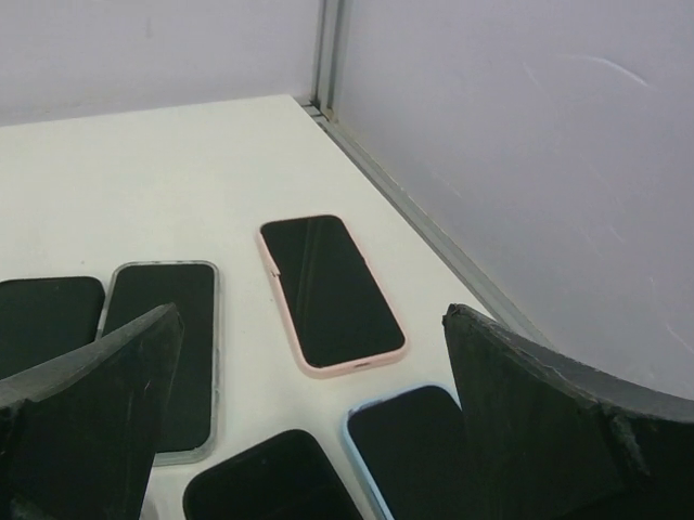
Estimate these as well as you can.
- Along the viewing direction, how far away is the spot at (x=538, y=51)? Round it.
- 35 cm, roughly.
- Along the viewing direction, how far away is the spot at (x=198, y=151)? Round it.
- 48 cm, roughly.
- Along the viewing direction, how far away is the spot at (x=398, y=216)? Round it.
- 43 cm, roughly.
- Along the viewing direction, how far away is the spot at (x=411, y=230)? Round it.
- 42 cm, roughly.
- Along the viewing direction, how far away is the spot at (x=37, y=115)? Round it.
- 48 cm, roughly.
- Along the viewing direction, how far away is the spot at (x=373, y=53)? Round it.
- 53 cm, roughly.
